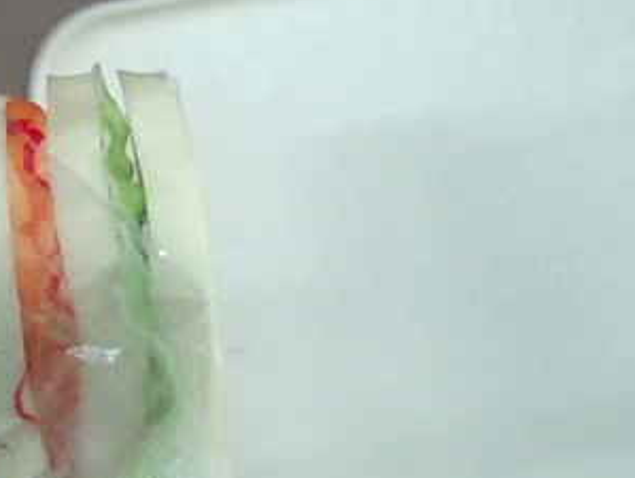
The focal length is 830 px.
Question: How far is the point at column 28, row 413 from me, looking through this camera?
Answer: Around 12.3 centimetres.

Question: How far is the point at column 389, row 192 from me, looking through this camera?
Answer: Around 33.1 centimetres.

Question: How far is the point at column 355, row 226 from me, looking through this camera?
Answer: Around 33.0 centimetres.

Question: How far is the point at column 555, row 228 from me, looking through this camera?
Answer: Around 34.4 centimetres.

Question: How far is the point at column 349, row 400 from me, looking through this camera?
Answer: Around 33.8 centimetres.

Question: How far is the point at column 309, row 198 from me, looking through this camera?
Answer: Around 32.5 centimetres.

